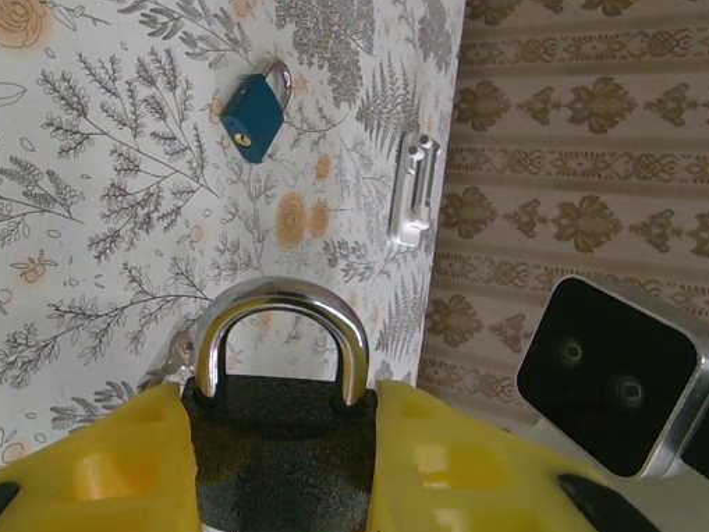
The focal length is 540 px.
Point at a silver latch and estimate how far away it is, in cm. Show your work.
Location: (414, 185)
Opposite edges: (407, 246), (420, 133)
Span in the image = √((420 − 407)² + (246 − 133)²) = 114 px
Actual span ≈ 11.2 cm
Distance from the camera = focal length × actual span ÷ span in the image = 540 × 11.2 ÷ 114 = 53.1 cm
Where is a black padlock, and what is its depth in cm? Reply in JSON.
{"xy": [276, 442], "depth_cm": 7.7}
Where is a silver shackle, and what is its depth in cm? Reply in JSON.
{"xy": [280, 323], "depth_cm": 37.6}
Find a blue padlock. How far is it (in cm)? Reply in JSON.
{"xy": [256, 116], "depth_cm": 30.6}
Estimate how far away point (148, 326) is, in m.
0.270
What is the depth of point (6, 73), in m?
0.195
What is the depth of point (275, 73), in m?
0.324
